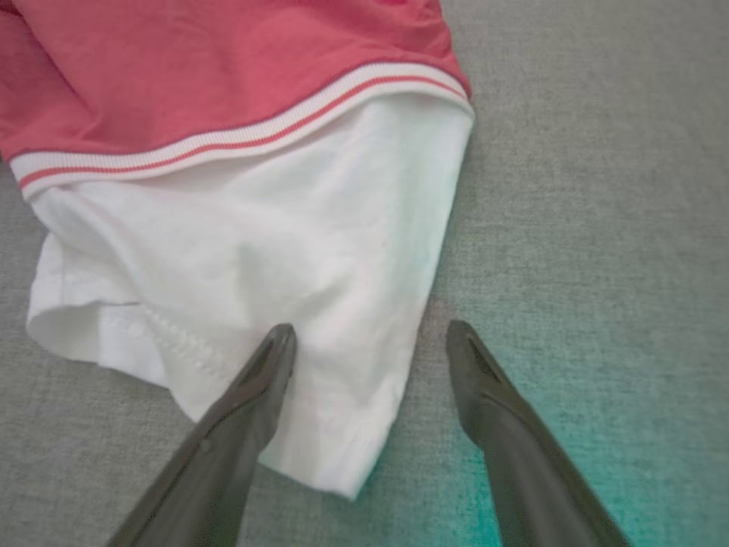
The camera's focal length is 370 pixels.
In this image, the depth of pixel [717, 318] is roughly 10 cm.
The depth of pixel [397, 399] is 10 cm.
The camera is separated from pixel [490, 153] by 13 cm.
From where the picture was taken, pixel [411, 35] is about 15 cm away.
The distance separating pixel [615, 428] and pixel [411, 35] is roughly 15 cm.
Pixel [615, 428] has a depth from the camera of 9 cm.
